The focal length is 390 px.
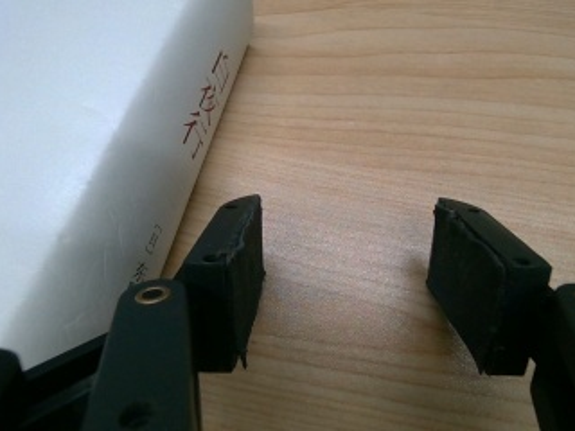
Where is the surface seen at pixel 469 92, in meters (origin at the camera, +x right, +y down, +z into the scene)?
(0.068, -0.046, 0.141)

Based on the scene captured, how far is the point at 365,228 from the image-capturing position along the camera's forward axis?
11.5 cm

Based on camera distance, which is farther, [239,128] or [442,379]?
[239,128]

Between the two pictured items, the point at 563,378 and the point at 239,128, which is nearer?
the point at 563,378

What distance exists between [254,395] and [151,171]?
59 mm

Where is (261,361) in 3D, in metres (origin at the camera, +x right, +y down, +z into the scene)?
(-0.006, 0.037, 0.099)

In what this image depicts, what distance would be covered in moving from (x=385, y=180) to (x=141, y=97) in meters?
0.074

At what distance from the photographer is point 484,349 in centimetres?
7.0

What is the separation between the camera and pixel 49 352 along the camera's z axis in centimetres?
7.1

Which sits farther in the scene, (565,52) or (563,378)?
(565,52)

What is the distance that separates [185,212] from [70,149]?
40 mm

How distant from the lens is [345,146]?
0.131 m

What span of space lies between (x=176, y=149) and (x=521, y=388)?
105mm

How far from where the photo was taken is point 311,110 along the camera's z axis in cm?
14.0

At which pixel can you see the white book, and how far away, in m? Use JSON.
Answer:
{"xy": [44, 162], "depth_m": 0.085}

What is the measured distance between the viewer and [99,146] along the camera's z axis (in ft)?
0.285

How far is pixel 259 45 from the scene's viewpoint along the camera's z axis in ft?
0.521

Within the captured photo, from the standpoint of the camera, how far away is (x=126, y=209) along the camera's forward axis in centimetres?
8.8
